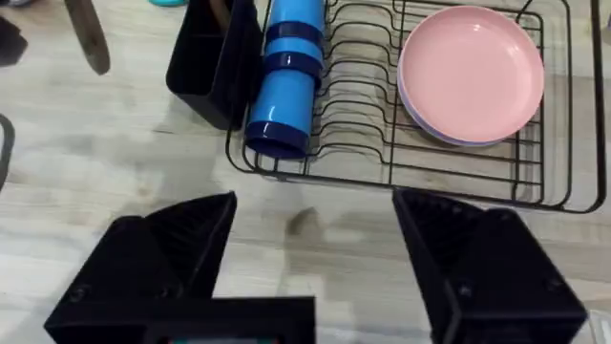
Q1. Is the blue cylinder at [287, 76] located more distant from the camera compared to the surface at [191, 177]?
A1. No.

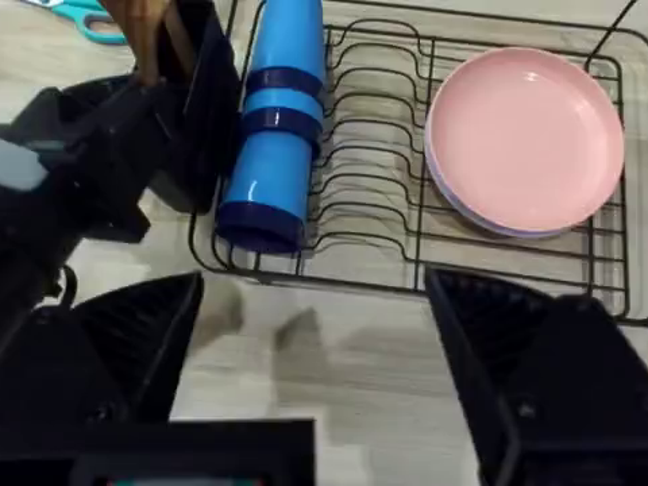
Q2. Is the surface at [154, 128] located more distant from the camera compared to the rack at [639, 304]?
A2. No.

